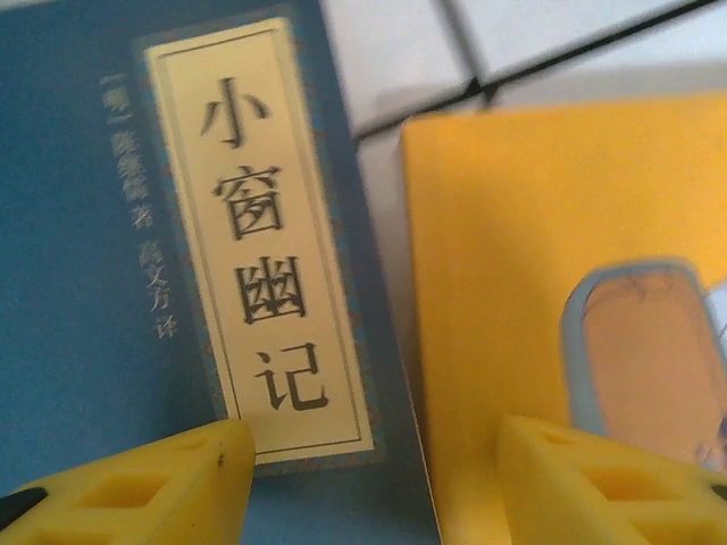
**Question:** keeping the gripper still, which horizontal direction in the frame should the blue book at (114, 284) go to line up with it?
**Answer:** Right.

**Question:** Going by the photo, to move the blue book at (114, 284) to where the yellow book at (534, 261) is, would you go right or left?
**Answer:** Right.

